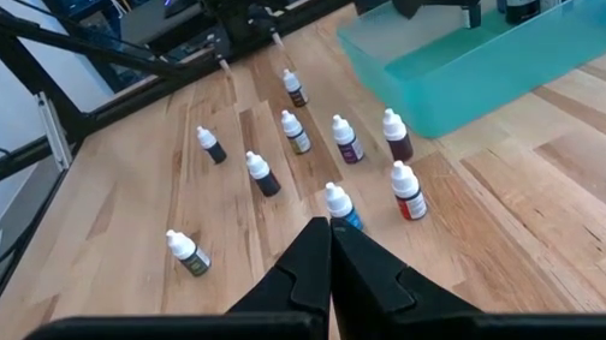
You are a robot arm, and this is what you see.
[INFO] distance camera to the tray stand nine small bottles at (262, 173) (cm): 36.4
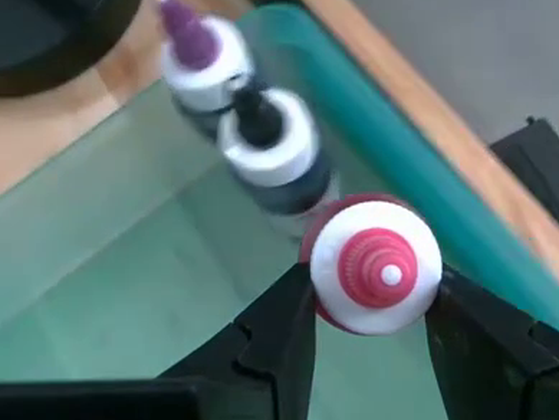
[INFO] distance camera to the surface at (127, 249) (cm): 25.0
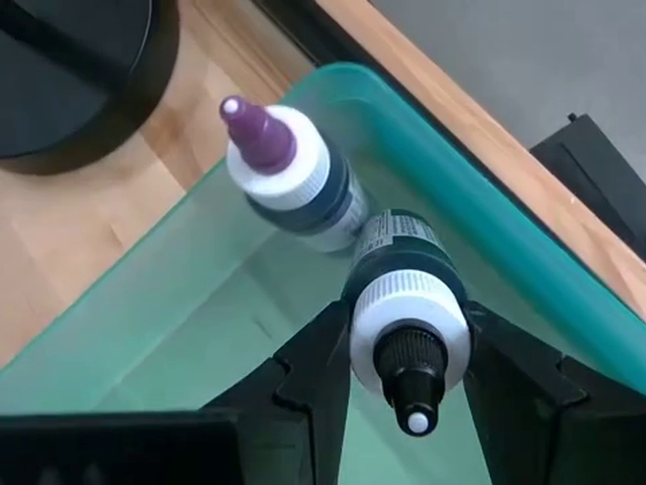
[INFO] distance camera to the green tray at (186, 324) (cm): 22.9
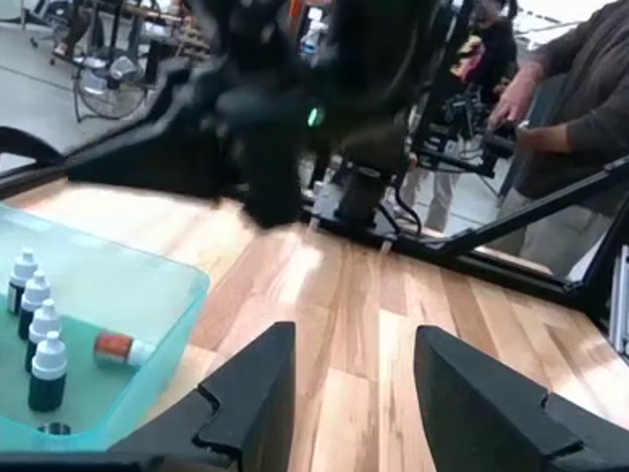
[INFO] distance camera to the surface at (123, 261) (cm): 39.0
